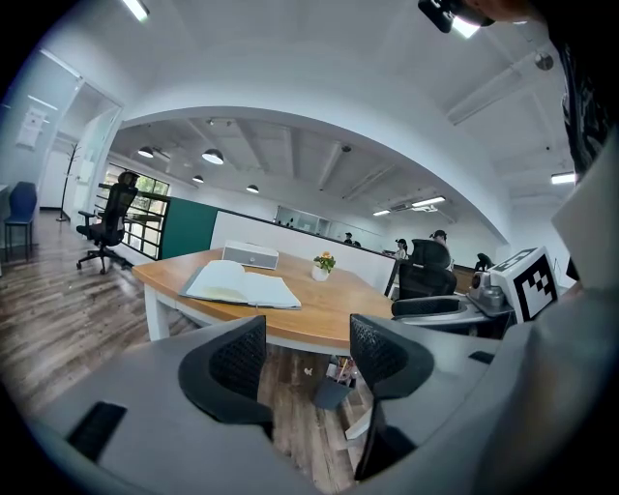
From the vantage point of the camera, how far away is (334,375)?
65.4cm

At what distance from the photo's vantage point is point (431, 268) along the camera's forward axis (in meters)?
0.800

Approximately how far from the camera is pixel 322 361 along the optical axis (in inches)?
41.75

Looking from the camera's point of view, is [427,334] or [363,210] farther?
[363,210]

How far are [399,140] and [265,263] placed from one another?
1.979 meters

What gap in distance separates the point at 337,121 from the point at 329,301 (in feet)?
5.717

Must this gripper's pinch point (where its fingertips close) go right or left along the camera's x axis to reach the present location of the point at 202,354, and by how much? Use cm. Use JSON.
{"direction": "left", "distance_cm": 4.9}

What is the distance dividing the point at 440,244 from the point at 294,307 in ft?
3.294

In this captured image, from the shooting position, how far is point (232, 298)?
0.313 m

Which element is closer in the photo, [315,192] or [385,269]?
[385,269]

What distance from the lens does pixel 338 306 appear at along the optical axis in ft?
1.589

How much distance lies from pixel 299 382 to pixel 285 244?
3.601 ft

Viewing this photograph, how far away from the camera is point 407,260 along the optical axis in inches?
41.34

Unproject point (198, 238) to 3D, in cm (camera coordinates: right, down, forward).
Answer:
(-107.1, -7.8, 122.0)

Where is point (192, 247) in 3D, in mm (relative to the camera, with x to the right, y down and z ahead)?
(-1152, 6, 1225)

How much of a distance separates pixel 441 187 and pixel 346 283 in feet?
6.910

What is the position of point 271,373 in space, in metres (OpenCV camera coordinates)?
(-0.266, 0.892, 0.814)

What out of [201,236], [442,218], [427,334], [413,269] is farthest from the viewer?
[442,218]

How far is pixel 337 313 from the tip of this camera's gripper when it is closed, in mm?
365

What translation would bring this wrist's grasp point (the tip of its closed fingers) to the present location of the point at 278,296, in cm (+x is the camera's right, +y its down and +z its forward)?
(-10.0, 9.3, 30.0)

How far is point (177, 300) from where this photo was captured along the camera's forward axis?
263 mm

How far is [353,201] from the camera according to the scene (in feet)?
19.398

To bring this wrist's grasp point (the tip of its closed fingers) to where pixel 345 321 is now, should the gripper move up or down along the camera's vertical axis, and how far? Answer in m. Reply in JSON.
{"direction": "down", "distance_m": 0.166}

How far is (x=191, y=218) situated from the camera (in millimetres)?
1197

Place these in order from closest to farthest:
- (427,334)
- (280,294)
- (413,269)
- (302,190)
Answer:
(427,334) → (280,294) → (413,269) → (302,190)

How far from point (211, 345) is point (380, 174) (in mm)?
4951

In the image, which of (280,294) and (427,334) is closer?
(427,334)
